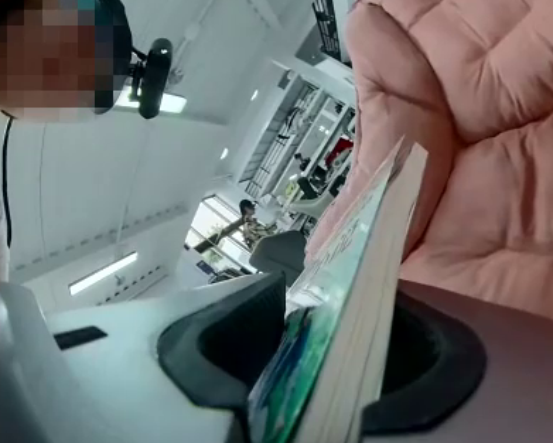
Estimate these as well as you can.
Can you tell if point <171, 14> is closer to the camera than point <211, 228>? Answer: yes
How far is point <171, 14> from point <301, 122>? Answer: ~2.0m
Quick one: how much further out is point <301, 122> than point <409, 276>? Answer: Point <301, 122> sits 2.4m further back.
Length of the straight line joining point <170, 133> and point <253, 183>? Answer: About 1.5m apart.
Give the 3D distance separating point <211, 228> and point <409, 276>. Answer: roughly 4.5m
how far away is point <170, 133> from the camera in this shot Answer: Maybe 2.8m.
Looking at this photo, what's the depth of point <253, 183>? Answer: That's 3.6m.
